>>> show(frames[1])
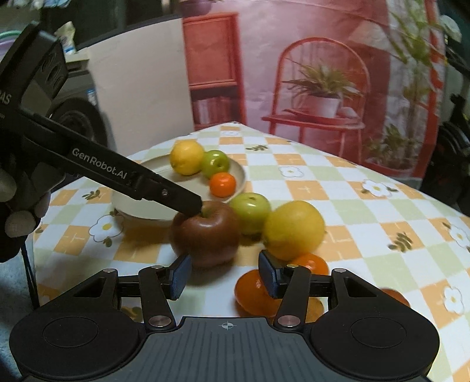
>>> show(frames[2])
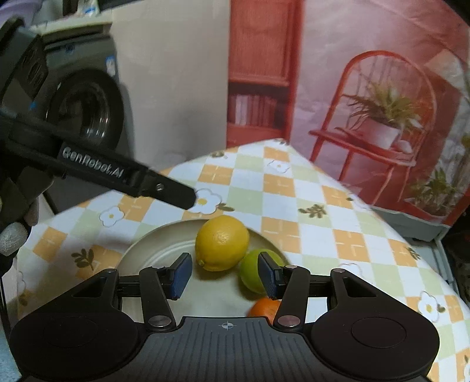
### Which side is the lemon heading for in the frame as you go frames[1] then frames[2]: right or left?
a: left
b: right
a: left

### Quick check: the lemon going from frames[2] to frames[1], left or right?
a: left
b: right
b: right

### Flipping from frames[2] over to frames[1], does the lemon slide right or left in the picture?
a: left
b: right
b: right

